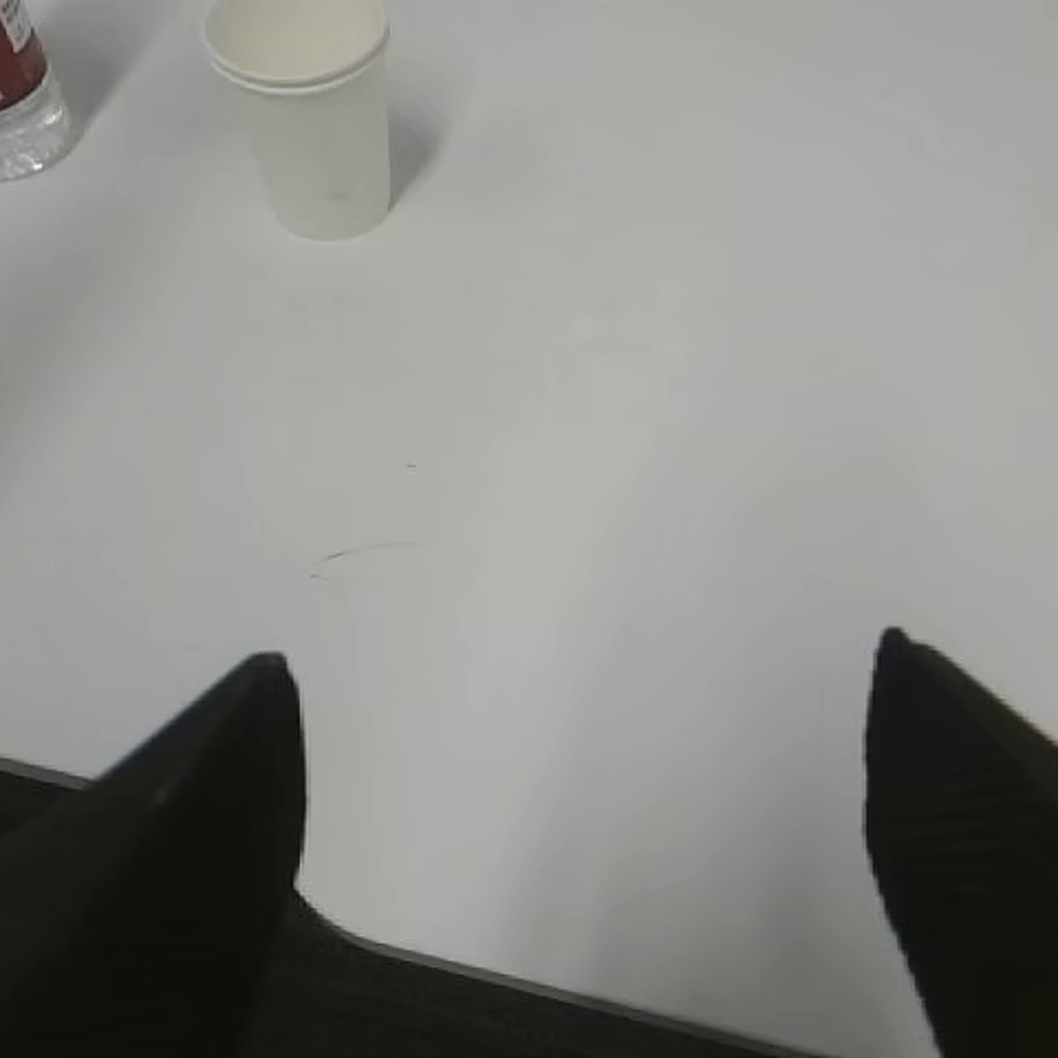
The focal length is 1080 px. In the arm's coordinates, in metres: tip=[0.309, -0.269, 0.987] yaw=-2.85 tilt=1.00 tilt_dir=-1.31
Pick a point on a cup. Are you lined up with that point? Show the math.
Cup: pixel (309, 113)
Where the gripper would land if lowered straight down: (544, 1004)
Gap right in the picture ≈ -0.093 m
Gap up in the picture ≈ 0.308 m
Picture right, in the arm's axes = (cos(yaw), sin(yaw)) = (cos(-2.85), sin(-2.85)) = (-0.958, -0.287)
Picture up, in the arm's axes = (-sin(yaw), cos(yaw)) = (0.287, -0.958)
Move = gap right · picture right + gap up · picture up = -0.093 · (-0.958, -0.287) + 0.308 · (0.287, -0.958) = (0.177, -0.268) m
Target = tip + move = (0.309, -0.269) + (0.177, -0.268) = (0.486, -0.537) m
Distance to move = √(0.177² + (-0.268)²) = 0.321 m
Lined up (within 0.02 m)? 0.321 ≥ 0.02, so no
